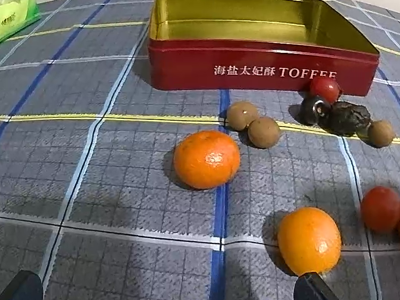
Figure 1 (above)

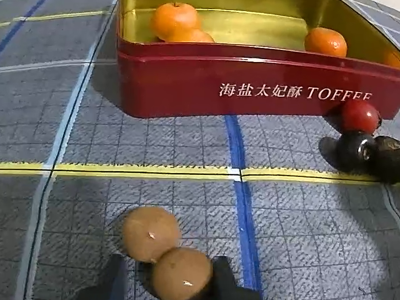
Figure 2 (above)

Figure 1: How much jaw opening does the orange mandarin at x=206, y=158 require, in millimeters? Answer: Roughly 43 mm.
